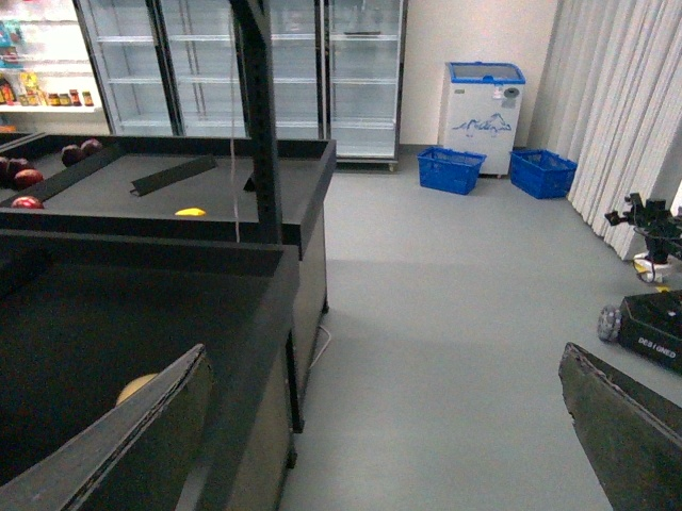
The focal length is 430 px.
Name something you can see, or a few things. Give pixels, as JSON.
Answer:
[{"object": "small chest freezer", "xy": [485, 101]}]

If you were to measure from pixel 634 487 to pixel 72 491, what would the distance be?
94 millimetres

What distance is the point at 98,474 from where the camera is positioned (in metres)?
0.06

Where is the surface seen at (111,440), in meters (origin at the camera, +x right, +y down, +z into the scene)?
(-0.037, 0.029, 0.068)

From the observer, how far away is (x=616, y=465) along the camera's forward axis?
0.08 meters

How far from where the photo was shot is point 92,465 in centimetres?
6.3

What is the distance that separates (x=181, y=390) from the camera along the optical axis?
0.08 metres

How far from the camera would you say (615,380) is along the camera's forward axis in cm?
8.3

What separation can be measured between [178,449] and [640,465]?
8.7 centimetres

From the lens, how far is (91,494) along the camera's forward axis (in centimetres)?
6.0

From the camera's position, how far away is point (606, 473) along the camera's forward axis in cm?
8.4

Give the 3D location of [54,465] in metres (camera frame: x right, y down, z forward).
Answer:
(-0.043, 0.031, 0.063)

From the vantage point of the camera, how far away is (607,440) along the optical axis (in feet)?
0.27
